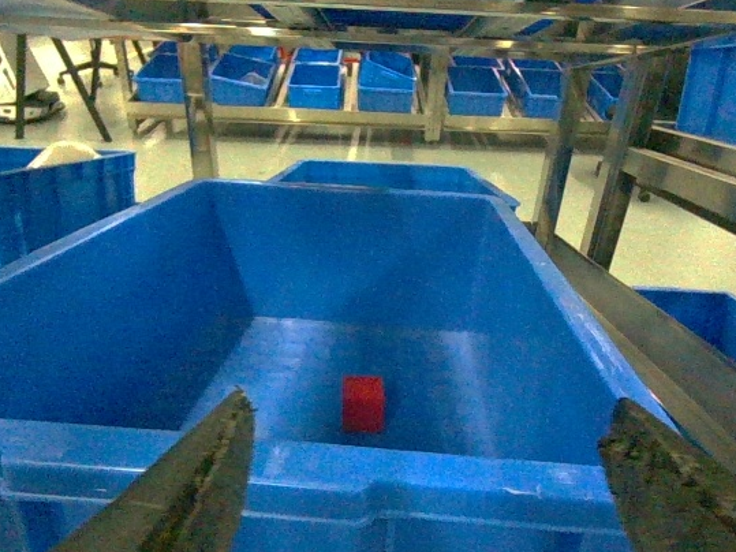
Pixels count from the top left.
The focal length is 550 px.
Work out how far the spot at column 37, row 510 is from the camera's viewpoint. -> About 19.3 centimeters.
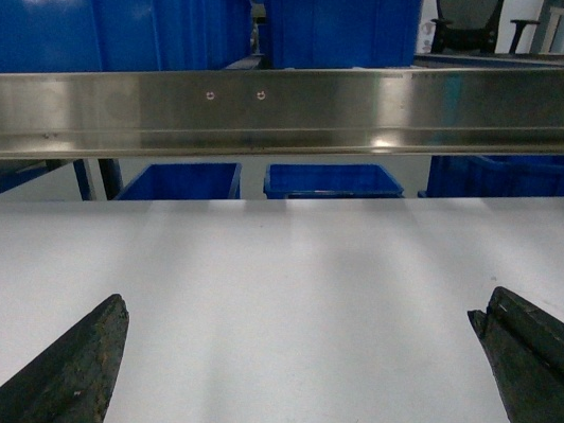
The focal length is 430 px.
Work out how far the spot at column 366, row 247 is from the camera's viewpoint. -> About 49.3 centimeters.
